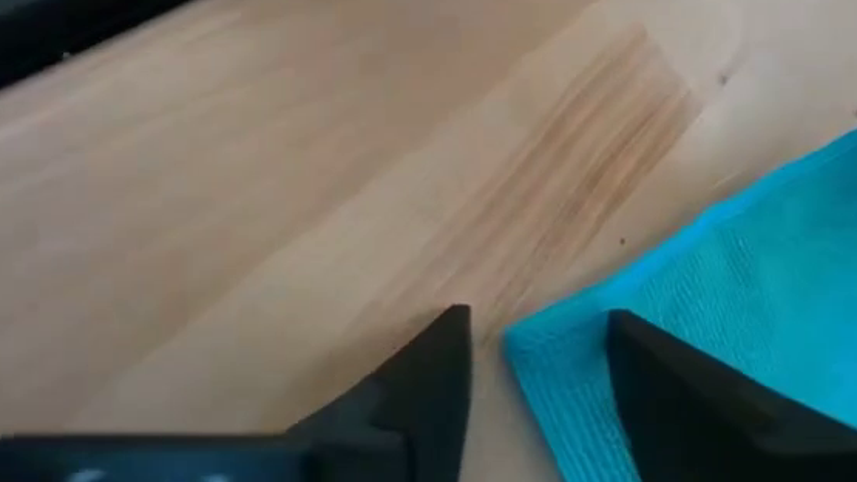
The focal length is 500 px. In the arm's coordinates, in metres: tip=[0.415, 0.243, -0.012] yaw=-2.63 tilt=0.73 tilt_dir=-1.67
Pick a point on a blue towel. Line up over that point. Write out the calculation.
Blue towel: at (786, 285)
Where the gripper would land: (533, 342)
Gap right in the image ≈ 0.075 m
Gap up in the image ≈ 0.017 m
Image right, in the arm's axes = (cos(yaw), sin(yaw)) = (cos(-2.63), sin(-2.63)) = (-0.872, -0.490)
Image up, in the arm's axes = (-sin(yaw), cos(yaw)) = (0.490, -0.872)
Move = gap right × image right + gap up × image up = 0.075 × (-0.872, -0.490) + 0.017 × (0.490, -0.872) = (-0.057, -0.052) m
Goal = tip + move = (0.415, 0.243) + (-0.057, -0.052) = (0.358, 0.191) m
Distance to move = √((-0.057)² + (-0.052)²) = 0.077 m
Lined up to begin with (within 0.02 m)? 0.077 ≥ 0.02, so no
